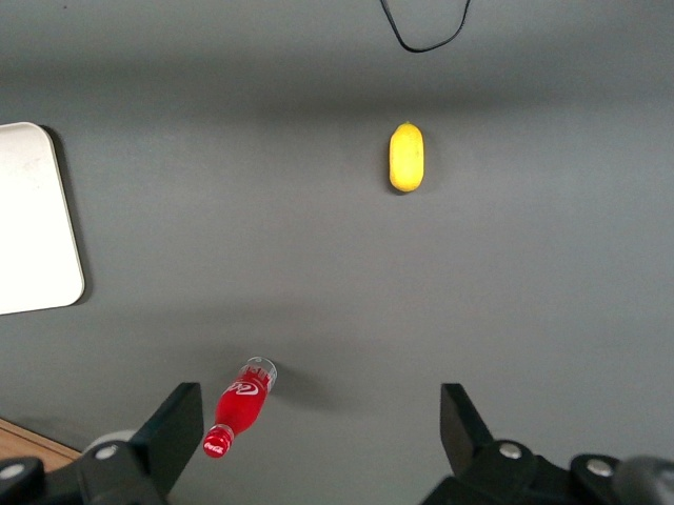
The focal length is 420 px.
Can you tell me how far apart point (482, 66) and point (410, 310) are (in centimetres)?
33.8

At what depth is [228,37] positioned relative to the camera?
1.777ft

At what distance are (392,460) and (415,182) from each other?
416 mm

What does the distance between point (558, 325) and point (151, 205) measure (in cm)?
59.3

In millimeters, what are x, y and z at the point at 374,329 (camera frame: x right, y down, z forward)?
(44, 115, 598)

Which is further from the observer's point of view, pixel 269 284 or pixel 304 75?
pixel 269 284

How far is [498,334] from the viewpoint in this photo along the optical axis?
0.595 meters

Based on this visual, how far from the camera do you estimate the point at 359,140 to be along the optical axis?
0.559 metres

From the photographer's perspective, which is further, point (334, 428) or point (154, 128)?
point (334, 428)

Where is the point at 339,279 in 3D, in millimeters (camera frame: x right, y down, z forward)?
(-5, 42, 588)

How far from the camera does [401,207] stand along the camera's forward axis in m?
0.568

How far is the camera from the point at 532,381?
60.6 centimetres

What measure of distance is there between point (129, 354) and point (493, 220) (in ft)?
1.819

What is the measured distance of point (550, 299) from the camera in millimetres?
585

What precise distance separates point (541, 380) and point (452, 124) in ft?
1.265

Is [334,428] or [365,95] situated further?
[334,428]

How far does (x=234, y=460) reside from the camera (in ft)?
2.085

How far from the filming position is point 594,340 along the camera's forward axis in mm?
595

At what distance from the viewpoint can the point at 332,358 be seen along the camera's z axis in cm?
60.6

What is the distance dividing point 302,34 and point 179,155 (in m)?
0.228

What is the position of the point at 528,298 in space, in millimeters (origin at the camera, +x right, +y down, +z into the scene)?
(258, 68, 585)
